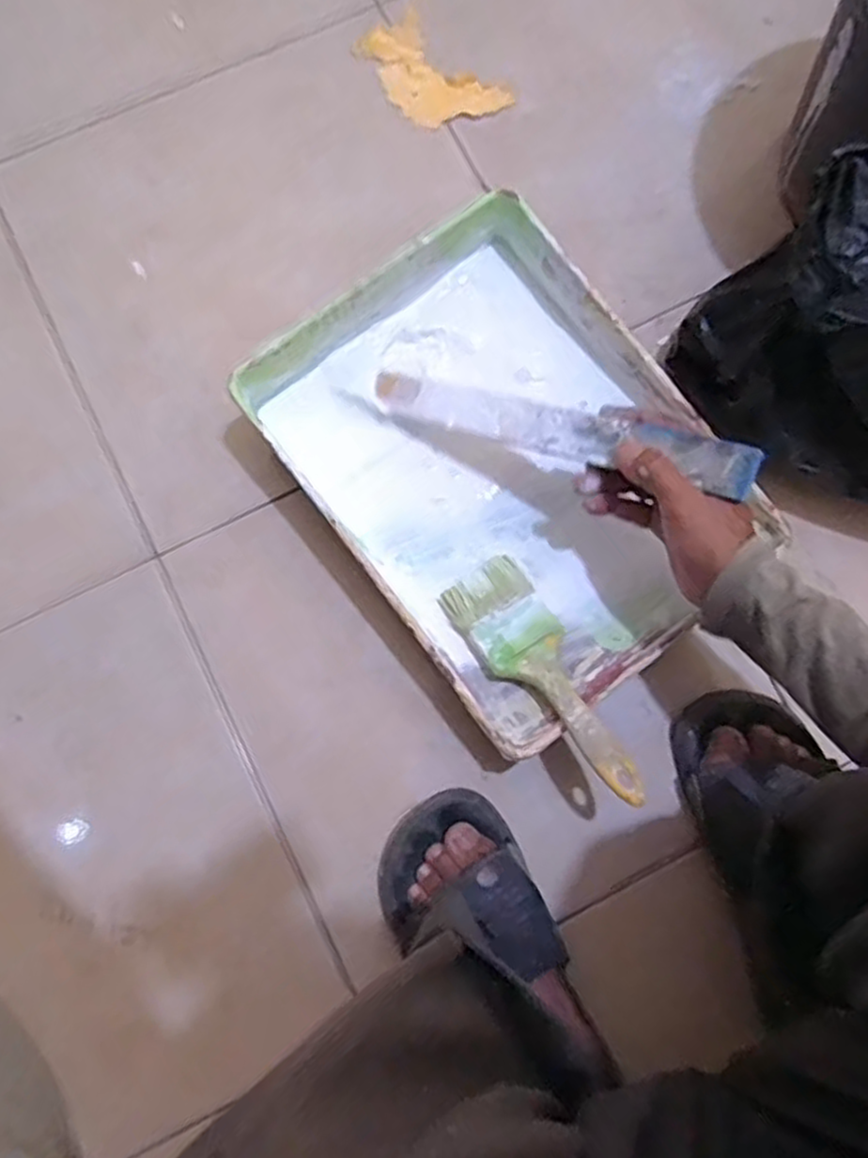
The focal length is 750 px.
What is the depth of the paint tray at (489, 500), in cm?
59.4
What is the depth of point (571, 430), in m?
0.53
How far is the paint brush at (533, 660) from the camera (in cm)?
54.3
